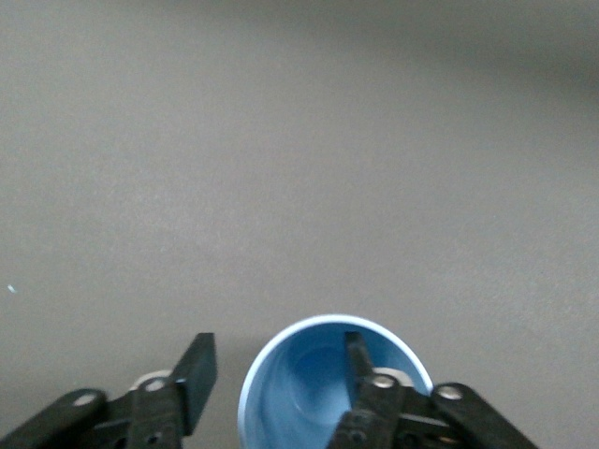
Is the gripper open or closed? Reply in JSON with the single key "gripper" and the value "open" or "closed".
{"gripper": "open"}
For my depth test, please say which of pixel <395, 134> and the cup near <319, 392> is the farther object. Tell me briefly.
Probably pixel <395, 134>.
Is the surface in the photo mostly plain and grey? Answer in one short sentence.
Yes, the surface is mostly plain and grey.
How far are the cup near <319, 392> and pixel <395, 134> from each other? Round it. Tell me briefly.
Just about 0.20 m.
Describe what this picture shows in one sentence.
Two black gripper fingers reach in from the bottom of the view over a plain grey surface, with one finger over the opening of a blue cup.
